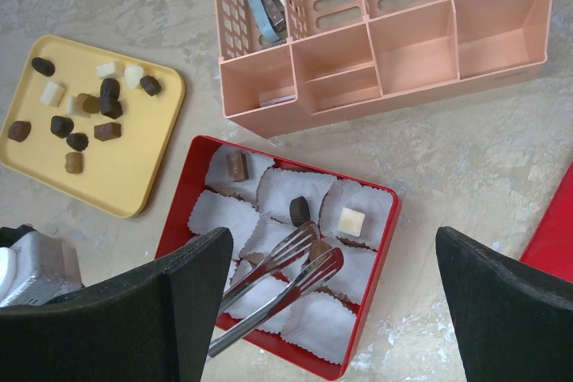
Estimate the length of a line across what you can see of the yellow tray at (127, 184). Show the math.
Physical size ≈ 22.5 cm
Edge pixels: (65, 193), (113, 52)
Apparent size = √((113 - 65)² + (193 - 52)²) = 149 px
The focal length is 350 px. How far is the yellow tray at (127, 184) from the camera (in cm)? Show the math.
Distance from the camera = focal length × physical size / apparent size = 350 × 22.5 / 149 = 52.9 cm
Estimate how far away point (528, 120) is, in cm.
37.1
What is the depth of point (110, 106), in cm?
48.8
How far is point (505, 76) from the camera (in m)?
0.353
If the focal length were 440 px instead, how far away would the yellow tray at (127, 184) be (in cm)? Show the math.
Distance from the camera = focal length × physical size / apparent size = 440 × 22.5 / 149 = 66.4 cm
